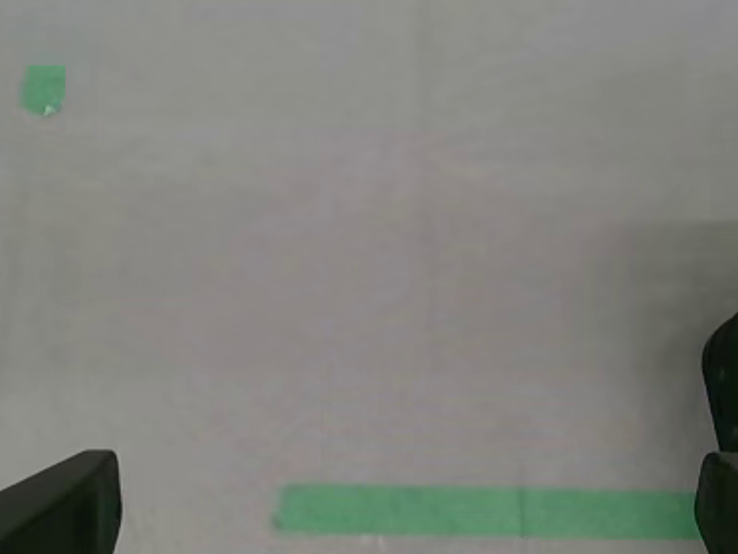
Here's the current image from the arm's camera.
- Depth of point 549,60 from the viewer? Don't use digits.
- Thirty-eight centimetres.
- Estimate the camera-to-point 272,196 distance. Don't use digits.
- Thirty-four centimetres.
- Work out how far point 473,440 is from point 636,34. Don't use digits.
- Twenty-two centimetres.
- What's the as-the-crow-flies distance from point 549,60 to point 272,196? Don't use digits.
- Fifteen centimetres.
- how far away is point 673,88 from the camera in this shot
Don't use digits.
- Thirty-eight centimetres.
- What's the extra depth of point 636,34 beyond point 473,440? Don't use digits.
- Nine centimetres.
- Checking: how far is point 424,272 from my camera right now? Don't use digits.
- Thirty-three centimetres.
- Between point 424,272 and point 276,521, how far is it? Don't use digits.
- Twelve centimetres.
